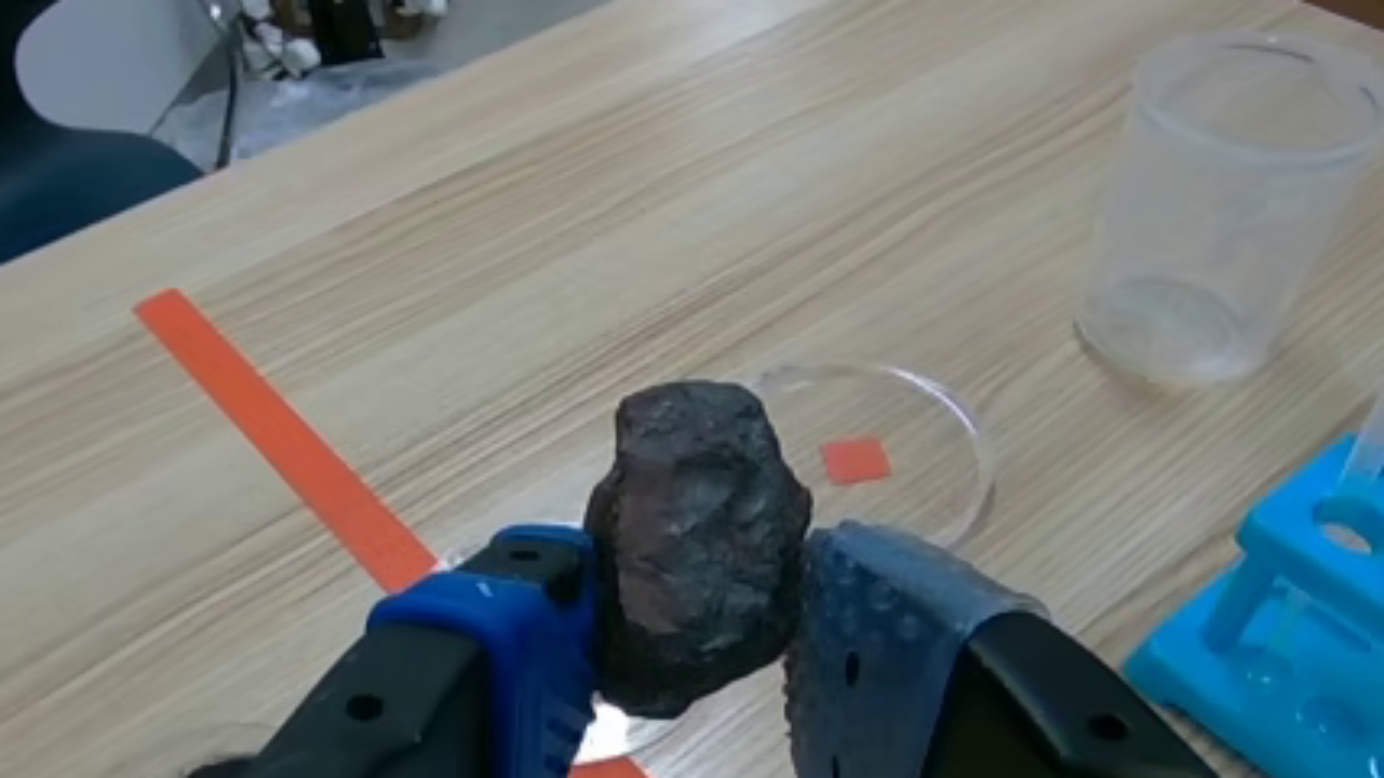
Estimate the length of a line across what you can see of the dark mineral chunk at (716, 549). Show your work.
Physical size ≈ 2.3 cm
Edges: (601, 549), (802, 549)
Size in pixels = 802 - 601 = 201 px
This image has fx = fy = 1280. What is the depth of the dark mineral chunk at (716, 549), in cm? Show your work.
Depth = focal length · physical size / size in pixels = 1280 · 2.3 / 201 = 14.6 cm
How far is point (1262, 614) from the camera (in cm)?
35.0
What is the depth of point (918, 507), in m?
0.402
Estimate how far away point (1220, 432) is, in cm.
42.1
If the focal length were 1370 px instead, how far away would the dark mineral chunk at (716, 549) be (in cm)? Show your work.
Depth = focal length · physical size / size in pixels = 1370 · 2.3 / 201 = 15.7 cm
